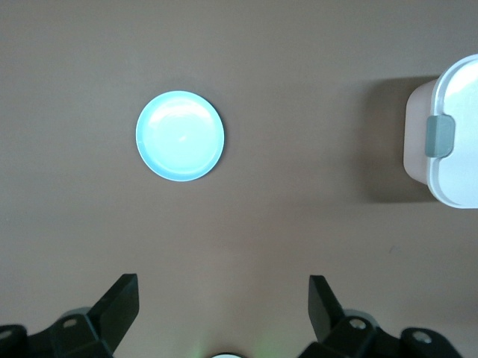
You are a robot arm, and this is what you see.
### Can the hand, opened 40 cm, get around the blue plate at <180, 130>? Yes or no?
yes

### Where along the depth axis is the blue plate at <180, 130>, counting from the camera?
60.5 cm

